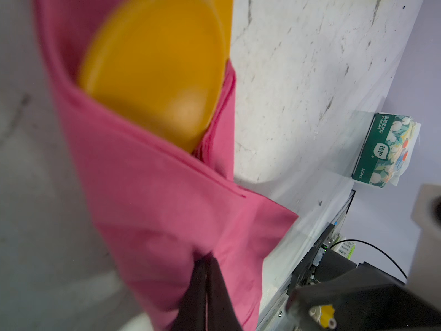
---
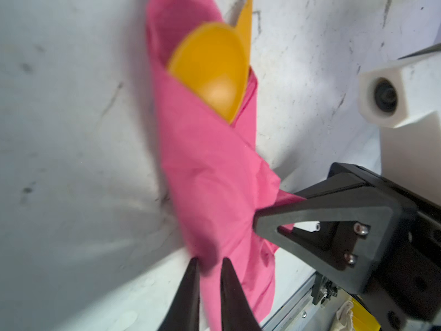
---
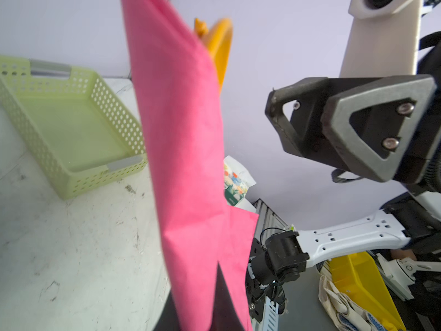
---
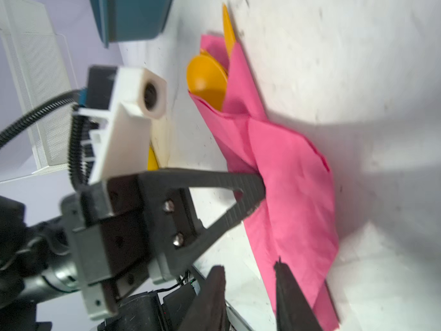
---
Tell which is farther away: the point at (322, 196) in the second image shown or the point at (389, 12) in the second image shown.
The point at (389, 12) in the second image shown.

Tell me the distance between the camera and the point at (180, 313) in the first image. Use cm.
Approximately 6.2 centimetres.

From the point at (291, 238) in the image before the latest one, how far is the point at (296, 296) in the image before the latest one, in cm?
The distance is about 23.4 centimetres.

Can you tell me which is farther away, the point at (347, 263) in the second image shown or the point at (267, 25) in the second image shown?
The point at (347, 263) in the second image shown is farther.

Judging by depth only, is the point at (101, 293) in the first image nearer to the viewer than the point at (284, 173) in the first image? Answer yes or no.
yes

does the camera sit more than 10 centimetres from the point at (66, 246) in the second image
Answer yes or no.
no

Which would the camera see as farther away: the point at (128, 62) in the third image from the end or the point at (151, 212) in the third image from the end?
Looks like the point at (151, 212) in the third image from the end.

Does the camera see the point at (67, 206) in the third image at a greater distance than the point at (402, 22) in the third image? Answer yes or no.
yes

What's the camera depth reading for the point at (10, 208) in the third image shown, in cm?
Looks like 25.2 centimetres.

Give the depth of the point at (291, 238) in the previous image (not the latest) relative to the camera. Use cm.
Maybe 44.6 centimetres.

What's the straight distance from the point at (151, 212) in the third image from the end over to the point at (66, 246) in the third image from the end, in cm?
I'd say 3.4 centimetres.

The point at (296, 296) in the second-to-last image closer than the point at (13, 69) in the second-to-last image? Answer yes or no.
no

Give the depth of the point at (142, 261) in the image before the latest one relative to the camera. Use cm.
Roughly 33.6 centimetres.

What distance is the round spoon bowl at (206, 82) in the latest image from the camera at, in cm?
Roughly 15.8 centimetres from the viewpoint.

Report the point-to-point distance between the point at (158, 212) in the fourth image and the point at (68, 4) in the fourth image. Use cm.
Around 76.2 centimetres, point to point.

